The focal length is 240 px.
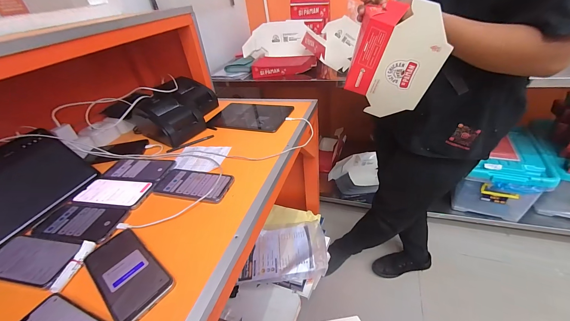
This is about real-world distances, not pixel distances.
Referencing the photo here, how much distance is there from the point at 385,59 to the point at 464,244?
117.4 centimetres

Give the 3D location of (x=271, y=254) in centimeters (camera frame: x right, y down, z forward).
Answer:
(-5.2, 36.9, 95.8)

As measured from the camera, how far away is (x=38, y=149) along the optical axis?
56.8 cm

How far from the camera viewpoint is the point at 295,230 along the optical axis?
101.6 cm

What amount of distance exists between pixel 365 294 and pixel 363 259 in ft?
0.527

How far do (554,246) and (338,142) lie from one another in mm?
1223

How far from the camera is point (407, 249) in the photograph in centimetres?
116.3

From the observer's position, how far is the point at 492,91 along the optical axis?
0.597m

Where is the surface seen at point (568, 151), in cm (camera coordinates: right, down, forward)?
(127.1, -4.1, 108.9)

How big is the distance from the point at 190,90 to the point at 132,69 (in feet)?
0.951

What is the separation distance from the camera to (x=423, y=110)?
0.671 metres

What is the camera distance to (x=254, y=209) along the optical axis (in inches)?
17.98

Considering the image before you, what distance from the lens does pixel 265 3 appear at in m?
1.652

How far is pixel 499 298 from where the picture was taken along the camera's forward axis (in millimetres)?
1096

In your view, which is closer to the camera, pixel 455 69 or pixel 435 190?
pixel 455 69

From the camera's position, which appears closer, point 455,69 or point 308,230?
point 455,69

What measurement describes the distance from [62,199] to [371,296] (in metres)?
1.254

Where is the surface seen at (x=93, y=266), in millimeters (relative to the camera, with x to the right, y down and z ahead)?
(-306, 171, 389)

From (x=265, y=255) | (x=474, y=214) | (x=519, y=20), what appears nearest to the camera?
(x=519, y=20)

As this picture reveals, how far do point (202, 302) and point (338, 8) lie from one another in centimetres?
162.5

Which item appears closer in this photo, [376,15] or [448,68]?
[376,15]

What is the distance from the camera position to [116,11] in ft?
2.816

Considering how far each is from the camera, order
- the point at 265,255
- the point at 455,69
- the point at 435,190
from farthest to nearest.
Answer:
the point at 265,255 → the point at 435,190 → the point at 455,69
